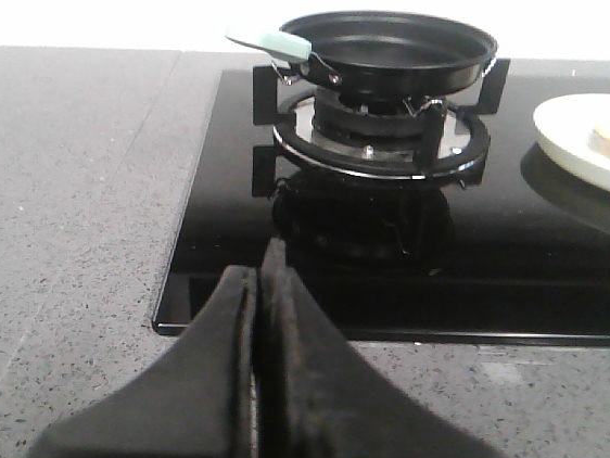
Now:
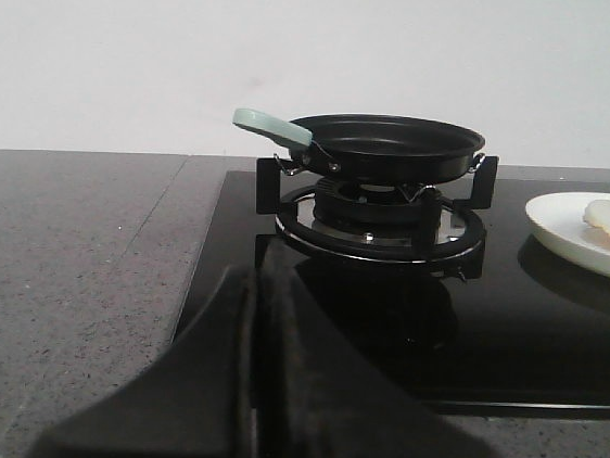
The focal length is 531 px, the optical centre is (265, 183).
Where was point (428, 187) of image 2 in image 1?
[433, 102]
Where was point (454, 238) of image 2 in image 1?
[457, 149]
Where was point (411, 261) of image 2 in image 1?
[411, 176]
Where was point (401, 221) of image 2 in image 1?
[403, 134]
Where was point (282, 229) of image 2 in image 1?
[280, 141]
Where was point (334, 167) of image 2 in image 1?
[335, 80]
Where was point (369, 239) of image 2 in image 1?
[369, 153]
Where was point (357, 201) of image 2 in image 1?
[358, 112]
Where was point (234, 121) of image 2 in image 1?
[227, 34]
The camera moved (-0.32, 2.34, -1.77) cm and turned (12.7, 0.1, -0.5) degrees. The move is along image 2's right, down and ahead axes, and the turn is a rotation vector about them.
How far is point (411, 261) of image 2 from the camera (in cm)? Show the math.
Match in image 1: (411, 176)
Lens distortion: small
Without the rotation = (411, 176) rotated by (-12.7, -0.1, 0.5) degrees = (413, 297)
Shift in y = 297 - 261 = 36 px
Pixels from centre = 297 - 183 = 114 px
Depth = (focal length × move down - pixels from centre × move ahead) / shift = (531 × 2.34 - 114 × (-1.77)) / 36 = (1242.54 - (-201.78)) / 36 = 1444.32 / 36 = 40.1 cm
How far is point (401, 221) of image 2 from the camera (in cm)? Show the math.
Match in image 1: (403, 134)
Lens distortion: small
Without the rotation = (403, 134) rotated by (-12.7, -0.1, 0.5) degrees = (403, 253)
Shift in y = 253 - 221 = 32 px
Pixels from centre = 253 - 183 = 70 px
Depth = (focal length × move down - pixels from centre × move ahead) / shift = (531 × 2.34 - 70 × (-1.77)) / 32 = (1242.54 - (-123.9)) / 32 = 1366.44 / 32 = 42.7 cm
